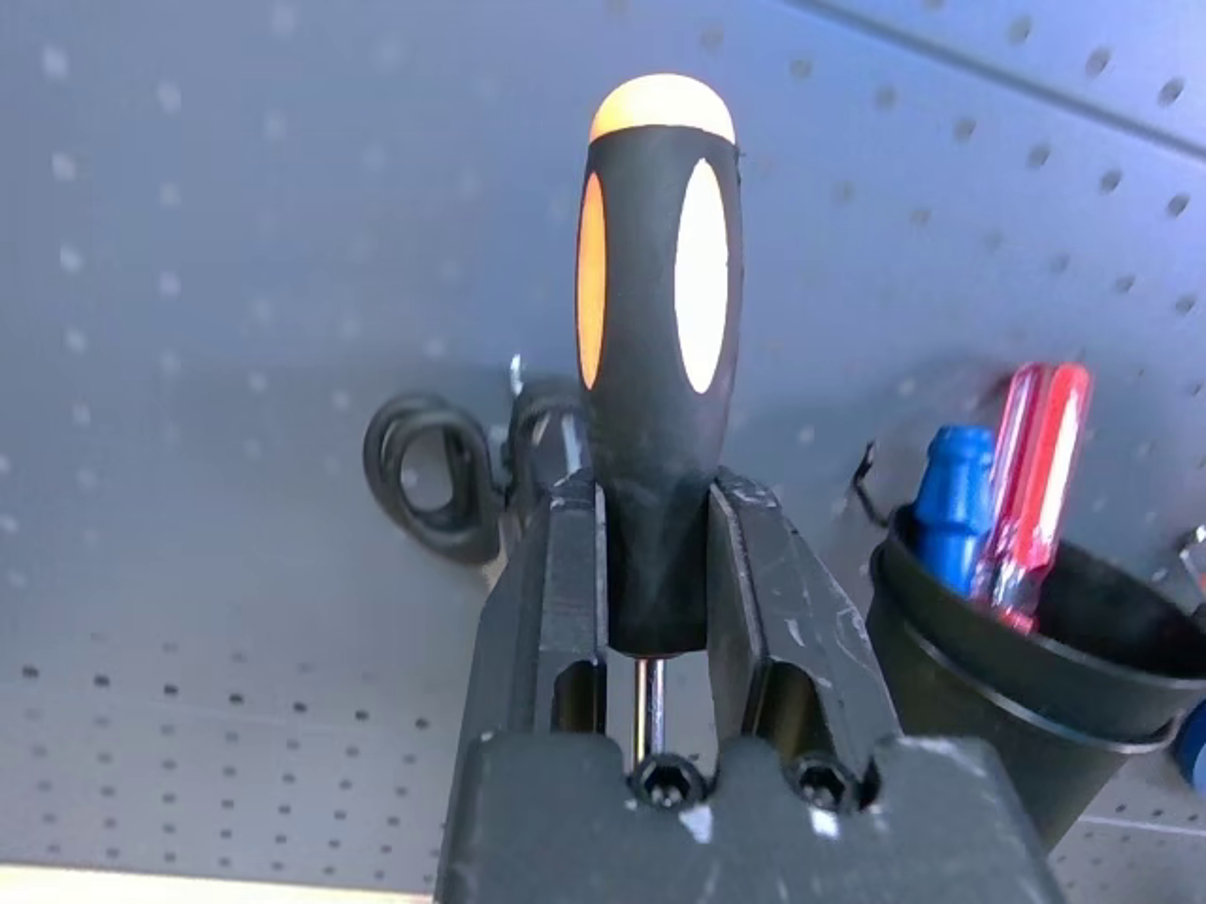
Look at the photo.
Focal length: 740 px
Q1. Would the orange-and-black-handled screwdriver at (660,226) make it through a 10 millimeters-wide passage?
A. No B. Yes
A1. A. No

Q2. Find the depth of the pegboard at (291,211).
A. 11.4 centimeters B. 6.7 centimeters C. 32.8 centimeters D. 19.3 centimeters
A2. D. 19.3 centimeters

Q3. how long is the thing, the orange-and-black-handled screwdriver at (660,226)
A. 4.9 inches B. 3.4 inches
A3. B. 3.4 inches

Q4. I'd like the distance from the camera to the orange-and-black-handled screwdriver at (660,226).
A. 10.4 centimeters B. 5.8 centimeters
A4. A. 10.4 centimeters

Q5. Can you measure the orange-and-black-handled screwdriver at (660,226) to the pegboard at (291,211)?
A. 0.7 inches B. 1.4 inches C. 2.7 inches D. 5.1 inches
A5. D. 5.1 inches

